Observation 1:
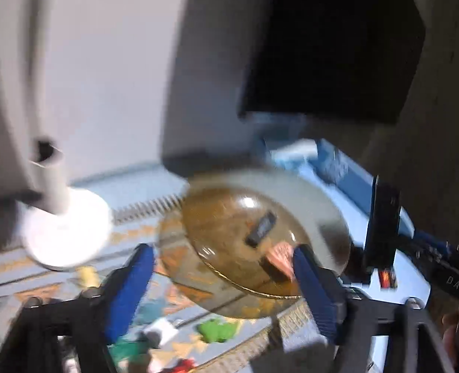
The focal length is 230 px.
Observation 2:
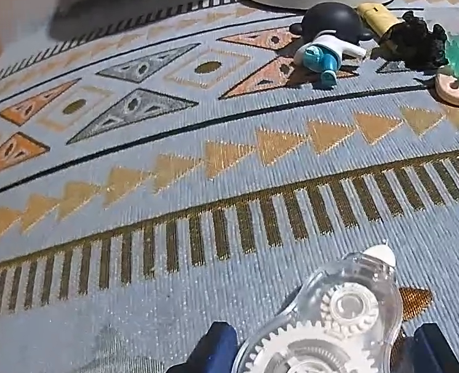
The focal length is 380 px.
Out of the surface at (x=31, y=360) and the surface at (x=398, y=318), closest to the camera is the surface at (x=398, y=318).
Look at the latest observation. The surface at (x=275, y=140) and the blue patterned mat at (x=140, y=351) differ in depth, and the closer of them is the blue patterned mat at (x=140, y=351).
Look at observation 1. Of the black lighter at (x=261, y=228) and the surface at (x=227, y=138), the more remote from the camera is the surface at (x=227, y=138).
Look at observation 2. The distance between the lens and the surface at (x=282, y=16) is 297 millimetres.
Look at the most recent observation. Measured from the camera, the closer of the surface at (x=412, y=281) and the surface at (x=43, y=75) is the surface at (x=412, y=281).
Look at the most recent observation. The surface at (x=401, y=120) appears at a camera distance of 185 millimetres.
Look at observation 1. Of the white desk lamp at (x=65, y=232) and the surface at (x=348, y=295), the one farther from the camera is the white desk lamp at (x=65, y=232).
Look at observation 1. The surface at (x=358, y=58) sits 405 millimetres from the camera.
